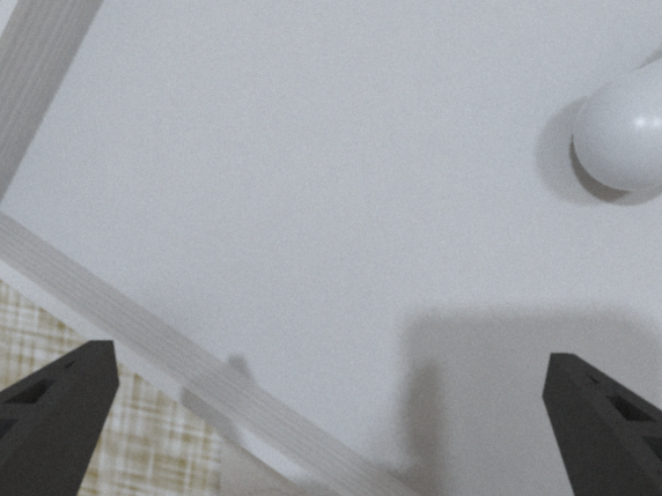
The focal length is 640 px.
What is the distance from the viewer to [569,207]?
15.2cm

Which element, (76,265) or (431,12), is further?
(76,265)

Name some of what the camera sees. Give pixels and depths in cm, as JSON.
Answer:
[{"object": "tray", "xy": [345, 216], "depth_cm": 16.2}, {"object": "bulb", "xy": [645, 120], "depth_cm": 12.5}]

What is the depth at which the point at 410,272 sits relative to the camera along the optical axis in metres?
0.160

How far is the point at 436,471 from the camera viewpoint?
16.2 centimetres

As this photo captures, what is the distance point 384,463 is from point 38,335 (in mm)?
105

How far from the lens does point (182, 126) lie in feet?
0.554

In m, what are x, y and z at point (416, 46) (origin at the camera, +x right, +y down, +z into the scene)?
(0.021, -0.049, 0.156)

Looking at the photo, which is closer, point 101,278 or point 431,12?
point 431,12

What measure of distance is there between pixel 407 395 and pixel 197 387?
0.173 feet

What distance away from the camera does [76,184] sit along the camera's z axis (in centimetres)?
17.6

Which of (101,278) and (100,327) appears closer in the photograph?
(100,327)

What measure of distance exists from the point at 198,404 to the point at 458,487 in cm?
6.9

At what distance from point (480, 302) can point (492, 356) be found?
0.014 meters

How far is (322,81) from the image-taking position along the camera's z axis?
161 mm

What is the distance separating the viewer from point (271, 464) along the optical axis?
0.473ft

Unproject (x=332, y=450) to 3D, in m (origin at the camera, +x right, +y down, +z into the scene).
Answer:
(0.000, 0.051, 0.159)

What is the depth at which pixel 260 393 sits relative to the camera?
166 mm
